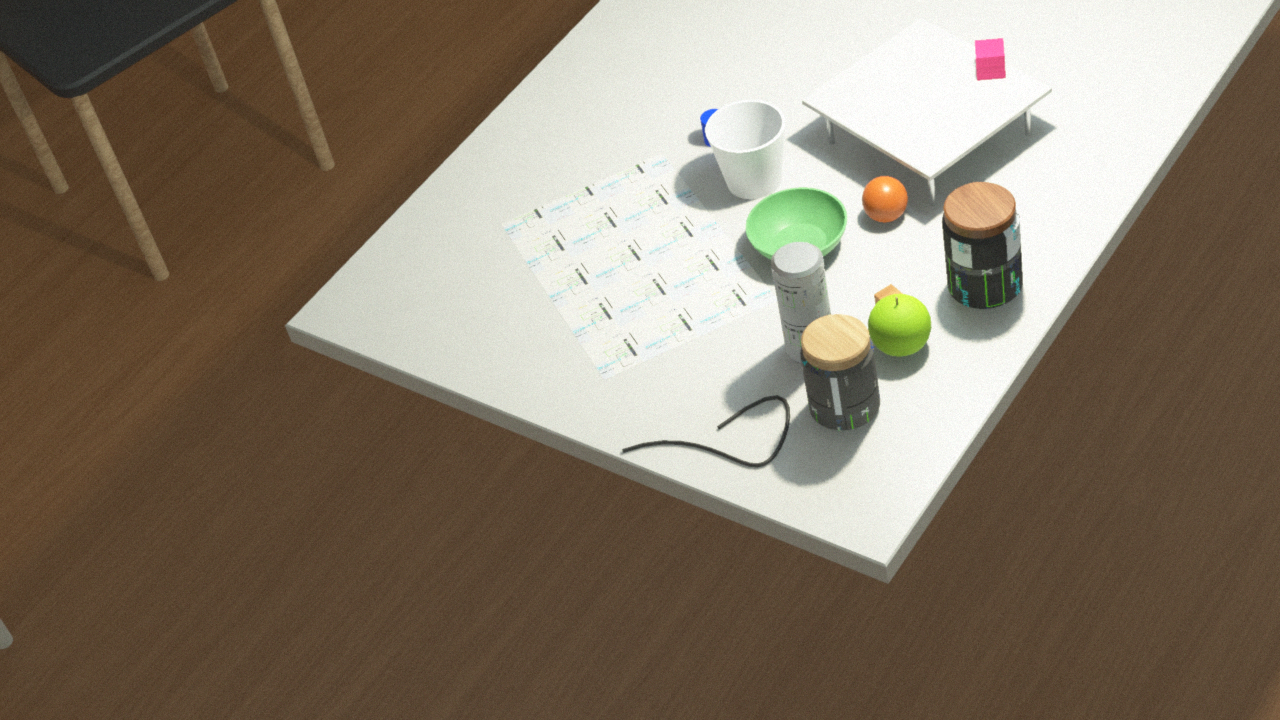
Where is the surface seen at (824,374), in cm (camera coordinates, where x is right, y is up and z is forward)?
(18.2, -1.4, 206.4)

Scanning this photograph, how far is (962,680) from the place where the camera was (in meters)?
2.928

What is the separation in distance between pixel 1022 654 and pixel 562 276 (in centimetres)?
99.8

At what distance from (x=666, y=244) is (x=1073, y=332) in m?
1.191

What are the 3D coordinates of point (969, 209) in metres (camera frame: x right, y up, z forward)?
(0.338, 0.154, 2.144)

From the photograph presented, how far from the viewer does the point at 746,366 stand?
220.9 cm

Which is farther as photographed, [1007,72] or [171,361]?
[171,361]

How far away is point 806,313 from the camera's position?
2.136m

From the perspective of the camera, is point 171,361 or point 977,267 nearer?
point 977,267

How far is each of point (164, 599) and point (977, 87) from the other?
1.611 metres

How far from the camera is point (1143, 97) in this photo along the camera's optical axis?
94.29 inches

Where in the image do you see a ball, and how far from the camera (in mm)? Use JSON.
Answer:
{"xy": [884, 199], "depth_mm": 2288}

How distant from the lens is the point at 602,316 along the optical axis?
2.297m

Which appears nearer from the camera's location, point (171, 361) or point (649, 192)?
point (649, 192)

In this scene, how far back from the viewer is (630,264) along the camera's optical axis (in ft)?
7.701

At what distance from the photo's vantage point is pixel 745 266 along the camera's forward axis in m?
2.313

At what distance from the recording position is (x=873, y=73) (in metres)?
2.401

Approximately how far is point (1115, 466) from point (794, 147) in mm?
975
